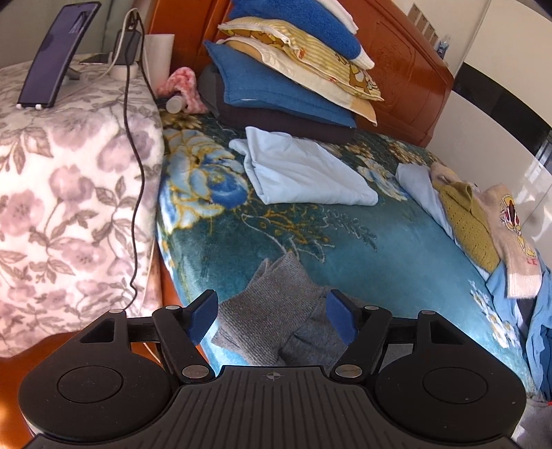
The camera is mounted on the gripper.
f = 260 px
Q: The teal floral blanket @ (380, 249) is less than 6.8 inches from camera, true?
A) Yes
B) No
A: B
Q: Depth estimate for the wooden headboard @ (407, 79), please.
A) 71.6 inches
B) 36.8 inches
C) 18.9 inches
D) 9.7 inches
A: B
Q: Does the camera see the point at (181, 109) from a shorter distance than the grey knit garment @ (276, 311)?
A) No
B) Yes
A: A
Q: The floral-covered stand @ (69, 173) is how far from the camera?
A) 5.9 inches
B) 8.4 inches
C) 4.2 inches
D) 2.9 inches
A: B
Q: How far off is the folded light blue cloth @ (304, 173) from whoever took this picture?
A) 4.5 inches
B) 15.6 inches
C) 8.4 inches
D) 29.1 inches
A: B
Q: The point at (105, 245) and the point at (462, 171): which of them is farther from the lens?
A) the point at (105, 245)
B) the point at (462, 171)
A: B
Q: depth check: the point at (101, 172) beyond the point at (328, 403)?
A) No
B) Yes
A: B
